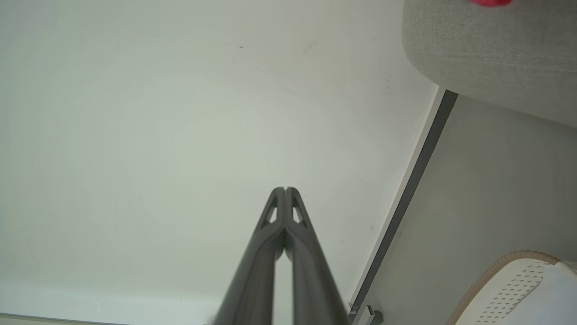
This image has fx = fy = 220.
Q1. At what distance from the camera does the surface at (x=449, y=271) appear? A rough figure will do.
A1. about 23 inches

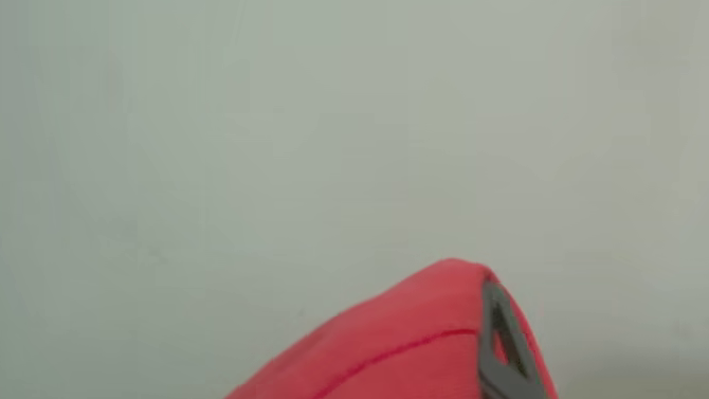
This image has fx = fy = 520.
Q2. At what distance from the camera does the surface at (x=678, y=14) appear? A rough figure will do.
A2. about 25 inches

